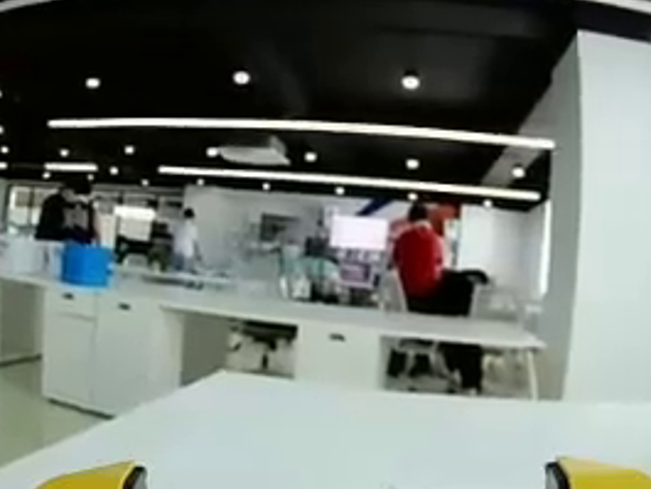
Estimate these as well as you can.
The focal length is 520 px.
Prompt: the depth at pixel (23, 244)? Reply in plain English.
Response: Pixel (23, 244) lies at roughly 3.1 metres from the camera.

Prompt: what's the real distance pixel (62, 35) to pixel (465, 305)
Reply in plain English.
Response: The straight-line distance between pixel (62, 35) and pixel (465, 305) is 3.9 metres.

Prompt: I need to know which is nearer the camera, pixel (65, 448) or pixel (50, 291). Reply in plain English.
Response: Comparing how far pixel (65, 448) and pixel (50, 291) are from the camera, the nearer is pixel (65, 448).

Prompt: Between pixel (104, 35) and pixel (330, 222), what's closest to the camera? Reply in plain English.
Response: Out of pixel (104, 35) and pixel (330, 222), closest to the camera is pixel (104, 35).

